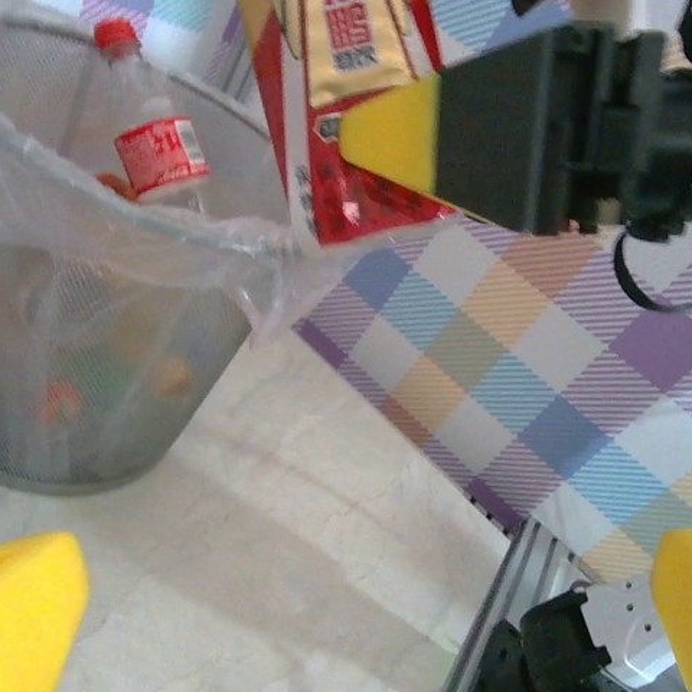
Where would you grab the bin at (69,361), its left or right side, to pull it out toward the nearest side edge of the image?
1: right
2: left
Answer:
2
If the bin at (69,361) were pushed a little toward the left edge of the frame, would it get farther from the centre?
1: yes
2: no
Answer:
1
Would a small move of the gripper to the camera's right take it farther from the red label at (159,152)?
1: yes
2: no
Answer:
1
